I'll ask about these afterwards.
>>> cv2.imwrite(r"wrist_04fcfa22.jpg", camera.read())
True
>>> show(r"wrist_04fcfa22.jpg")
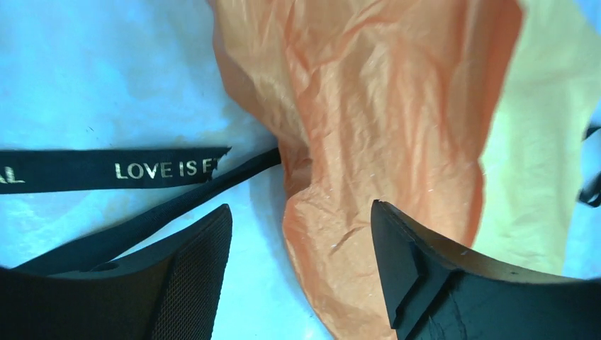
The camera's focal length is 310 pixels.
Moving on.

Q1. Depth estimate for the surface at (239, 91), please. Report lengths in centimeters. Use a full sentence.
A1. From the viewpoint of this photo, the surface at (239, 91) is 16.7 centimetres away.

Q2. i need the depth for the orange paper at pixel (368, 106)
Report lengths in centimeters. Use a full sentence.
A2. Along the camera's viewing axis, the orange paper at pixel (368, 106) is 21.7 centimetres out.

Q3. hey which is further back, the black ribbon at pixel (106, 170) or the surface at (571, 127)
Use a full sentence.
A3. Of the black ribbon at pixel (106, 170) and the surface at (571, 127), the more remote from the camera is the surface at (571, 127).

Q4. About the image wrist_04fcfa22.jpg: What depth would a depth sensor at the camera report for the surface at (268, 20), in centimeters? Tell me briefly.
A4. The camera depth at the surface at (268, 20) is 13.1 centimetres.

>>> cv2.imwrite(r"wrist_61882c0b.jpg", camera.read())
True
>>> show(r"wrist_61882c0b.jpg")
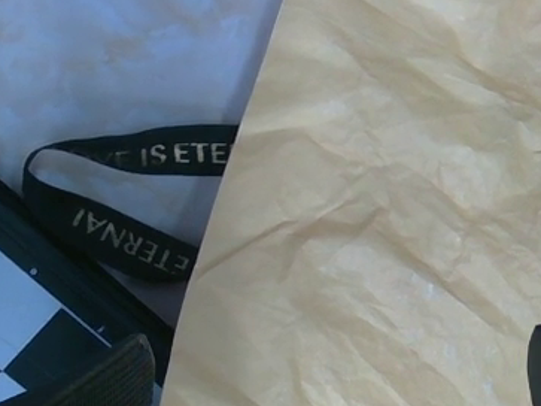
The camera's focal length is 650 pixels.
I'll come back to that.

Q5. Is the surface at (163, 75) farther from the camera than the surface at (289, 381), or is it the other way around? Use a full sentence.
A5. Seen from the camera, of the surface at (163, 75) and the surface at (289, 381) the further one is the surface at (163, 75).

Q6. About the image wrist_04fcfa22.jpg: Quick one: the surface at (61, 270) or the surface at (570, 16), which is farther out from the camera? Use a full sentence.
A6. Of the surface at (570, 16) and the surface at (61, 270), the camera is farther from the surface at (570, 16).

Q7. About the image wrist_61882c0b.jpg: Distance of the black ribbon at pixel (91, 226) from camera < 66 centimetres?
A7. Yes

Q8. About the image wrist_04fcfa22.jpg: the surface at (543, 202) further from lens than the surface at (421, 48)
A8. Yes

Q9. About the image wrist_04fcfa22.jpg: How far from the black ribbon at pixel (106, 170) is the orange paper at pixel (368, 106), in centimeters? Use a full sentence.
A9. The distance of the orange paper at pixel (368, 106) from the black ribbon at pixel (106, 170) is about 17.6 centimetres.

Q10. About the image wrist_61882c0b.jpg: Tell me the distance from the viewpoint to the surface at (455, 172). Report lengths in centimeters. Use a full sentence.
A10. As far as I can tell, the surface at (455, 172) is 30.5 centimetres from the camera.

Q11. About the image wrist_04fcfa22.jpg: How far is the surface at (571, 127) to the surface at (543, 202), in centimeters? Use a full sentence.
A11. As the crow flies, the surface at (571, 127) to the surface at (543, 202) is 11.1 centimetres.

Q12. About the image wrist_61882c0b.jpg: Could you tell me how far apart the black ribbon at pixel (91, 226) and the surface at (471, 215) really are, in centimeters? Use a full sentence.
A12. As the crow flies, the black ribbon at pixel (91, 226) to the surface at (471, 215) is 17.8 centimetres.

